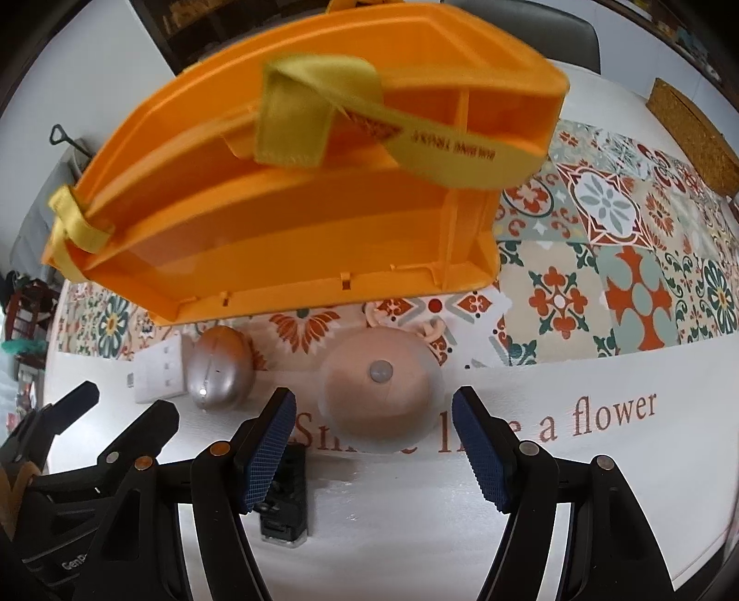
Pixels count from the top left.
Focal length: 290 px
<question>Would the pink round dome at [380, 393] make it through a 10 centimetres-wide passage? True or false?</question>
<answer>True.</answer>
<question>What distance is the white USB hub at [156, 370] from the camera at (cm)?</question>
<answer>Approximately 18.9 centimetres.</answer>
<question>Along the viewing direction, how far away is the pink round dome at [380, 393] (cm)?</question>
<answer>Approximately 14.0 centimetres.</answer>
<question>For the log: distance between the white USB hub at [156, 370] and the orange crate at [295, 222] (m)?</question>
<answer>Approximately 0.184 metres.</answer>
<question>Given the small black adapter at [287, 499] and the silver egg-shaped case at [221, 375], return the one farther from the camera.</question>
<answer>The silver egg-shaped case.</answer>
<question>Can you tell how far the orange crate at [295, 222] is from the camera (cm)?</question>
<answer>Approximately 12.6 centimetres.</answer>
